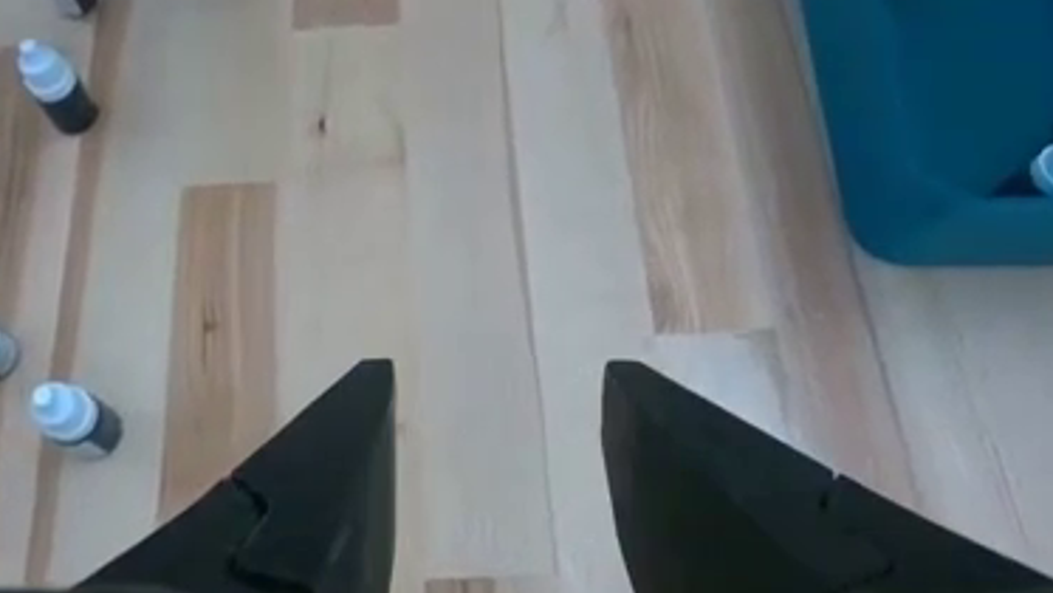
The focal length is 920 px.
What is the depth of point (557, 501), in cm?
31.0
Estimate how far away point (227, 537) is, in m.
0.06
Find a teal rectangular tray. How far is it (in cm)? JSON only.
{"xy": [964, 57], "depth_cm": 37.7}
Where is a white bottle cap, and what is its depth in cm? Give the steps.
Location: (66, 413)
Edge pixels: (29, 404), (98, 422)
Span in the image = sqrt((98 - 29)^2 + (422 - 404)^2) = 71 px
True span ≈ 2.2 cm
Distance = focal length * true span / span in the image = 920 * 2.2 / 71 = 28.5 cm
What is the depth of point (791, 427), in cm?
31.7
